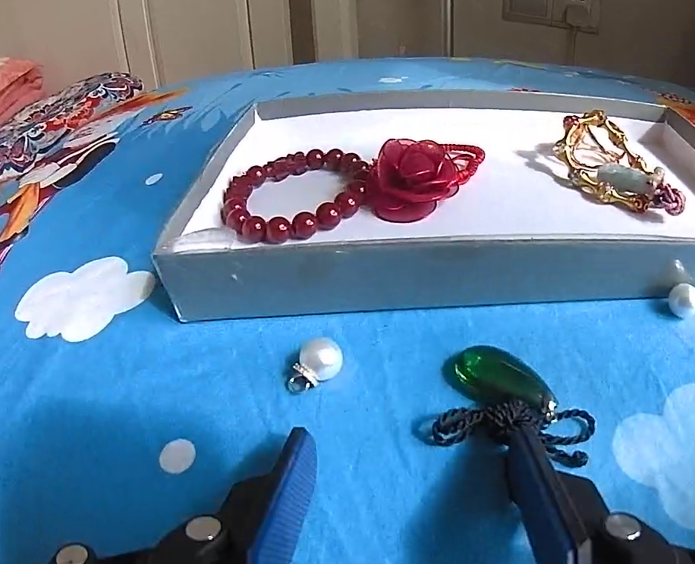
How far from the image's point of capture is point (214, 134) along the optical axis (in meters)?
0.343

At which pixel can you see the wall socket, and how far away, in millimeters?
[578, 15], 657 millimeters

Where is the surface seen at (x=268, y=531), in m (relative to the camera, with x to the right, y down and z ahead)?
(-0.015, 0.044, 0.074)

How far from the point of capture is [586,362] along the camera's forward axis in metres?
0.141

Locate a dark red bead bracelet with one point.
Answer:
[294,197]

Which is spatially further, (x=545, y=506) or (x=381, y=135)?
(x=381, y=135)

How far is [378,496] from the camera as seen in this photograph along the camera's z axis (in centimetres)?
11.5

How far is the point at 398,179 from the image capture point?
211 millimetres

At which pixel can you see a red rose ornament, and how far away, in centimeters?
(415,178), 20.5 centimeters

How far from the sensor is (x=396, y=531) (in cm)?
10.7

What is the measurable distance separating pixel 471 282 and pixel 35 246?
0.262 m

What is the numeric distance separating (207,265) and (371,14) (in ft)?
2.576

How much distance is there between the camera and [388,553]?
0.336 feet

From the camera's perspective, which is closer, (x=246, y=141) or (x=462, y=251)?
(x=462, y=251)

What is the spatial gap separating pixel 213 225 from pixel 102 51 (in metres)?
0.981

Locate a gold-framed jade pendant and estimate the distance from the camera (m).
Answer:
(612,167), 0.214 m

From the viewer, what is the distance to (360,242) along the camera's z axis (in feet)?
0.494

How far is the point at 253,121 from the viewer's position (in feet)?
0.931

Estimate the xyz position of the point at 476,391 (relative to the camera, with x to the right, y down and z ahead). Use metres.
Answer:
(0.039, 0.033, 0.136)

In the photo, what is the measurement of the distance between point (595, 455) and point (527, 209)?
131mm

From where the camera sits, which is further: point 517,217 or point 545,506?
point 517,217
